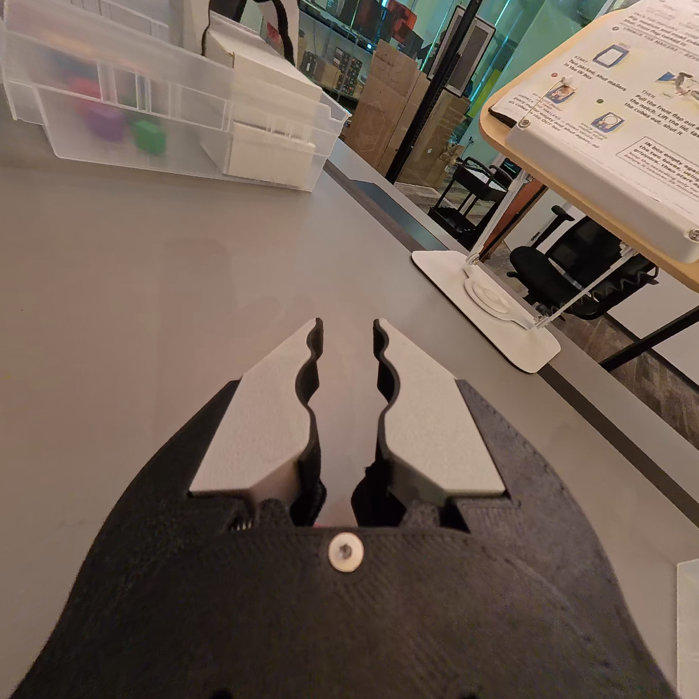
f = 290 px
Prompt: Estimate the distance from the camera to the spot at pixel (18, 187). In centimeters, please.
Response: 20.7 centimeters

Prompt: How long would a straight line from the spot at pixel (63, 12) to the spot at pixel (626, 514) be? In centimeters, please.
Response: 56.2 centimeters

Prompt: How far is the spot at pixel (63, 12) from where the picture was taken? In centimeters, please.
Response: 18.5 centimeters

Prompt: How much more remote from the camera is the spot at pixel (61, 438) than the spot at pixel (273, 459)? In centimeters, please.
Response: 6.2 centimeters

